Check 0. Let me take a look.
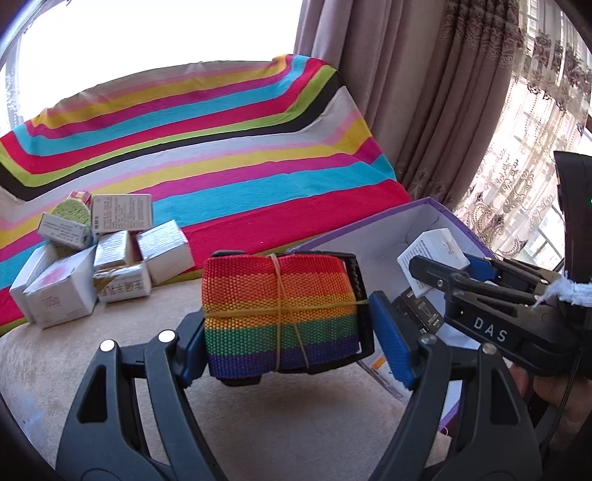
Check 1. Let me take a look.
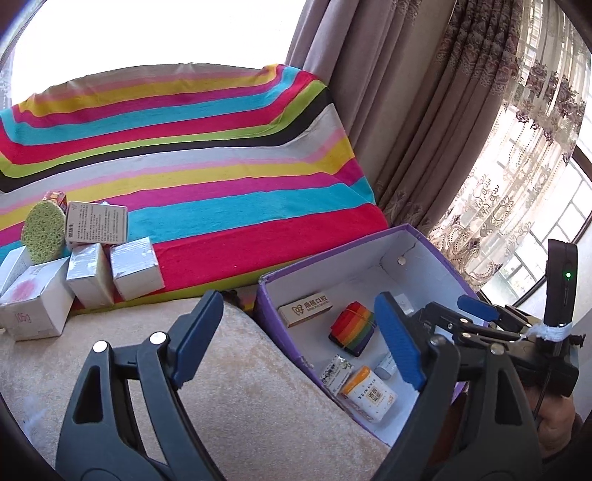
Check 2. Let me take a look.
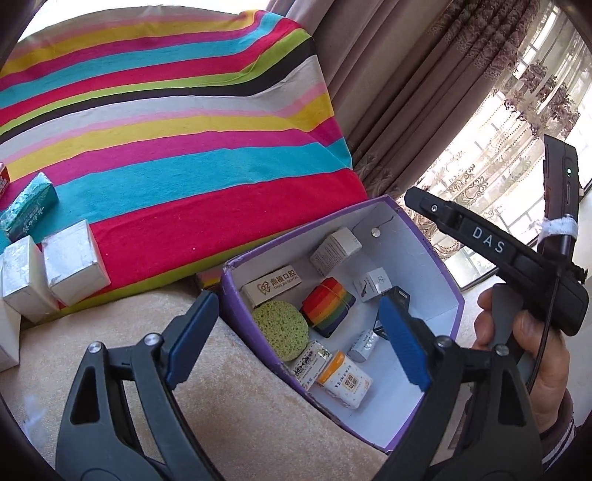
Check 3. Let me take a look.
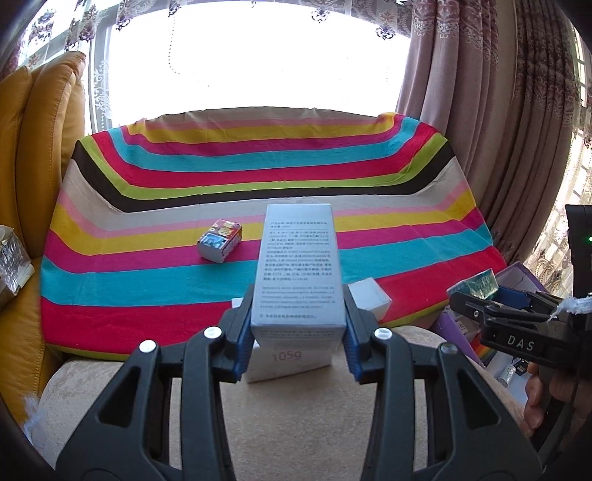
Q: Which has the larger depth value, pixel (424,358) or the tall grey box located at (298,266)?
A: the tall grey box located at (298,266)
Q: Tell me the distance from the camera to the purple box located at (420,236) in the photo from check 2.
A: 34.3 centimeters
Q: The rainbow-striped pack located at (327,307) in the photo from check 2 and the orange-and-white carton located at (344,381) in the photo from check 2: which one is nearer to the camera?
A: the orange-and-white carton
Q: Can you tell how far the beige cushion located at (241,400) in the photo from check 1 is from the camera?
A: 9.8 centimeters
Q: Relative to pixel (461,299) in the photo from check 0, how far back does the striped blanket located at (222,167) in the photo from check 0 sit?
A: 24.8 centimeters
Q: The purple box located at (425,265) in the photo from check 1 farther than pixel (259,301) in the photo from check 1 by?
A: 15.0 centimeters
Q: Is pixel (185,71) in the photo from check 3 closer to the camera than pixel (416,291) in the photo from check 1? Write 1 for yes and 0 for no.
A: 0
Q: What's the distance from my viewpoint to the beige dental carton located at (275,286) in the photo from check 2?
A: 28.4 centimeters
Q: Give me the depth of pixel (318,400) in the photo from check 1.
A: 12.2 centimeters
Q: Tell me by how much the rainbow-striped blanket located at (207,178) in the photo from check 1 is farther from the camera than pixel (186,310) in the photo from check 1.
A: 16.6 centimeters
